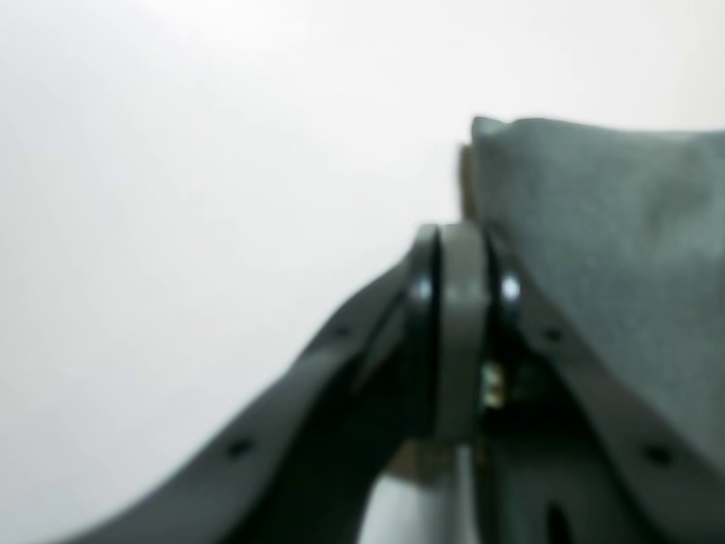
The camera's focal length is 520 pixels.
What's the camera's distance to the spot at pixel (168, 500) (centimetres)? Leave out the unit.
5.9
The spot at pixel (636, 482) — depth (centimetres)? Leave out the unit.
5.4
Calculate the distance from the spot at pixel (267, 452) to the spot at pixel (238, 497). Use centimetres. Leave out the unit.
0.8
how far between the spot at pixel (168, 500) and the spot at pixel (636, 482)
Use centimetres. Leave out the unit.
5.2
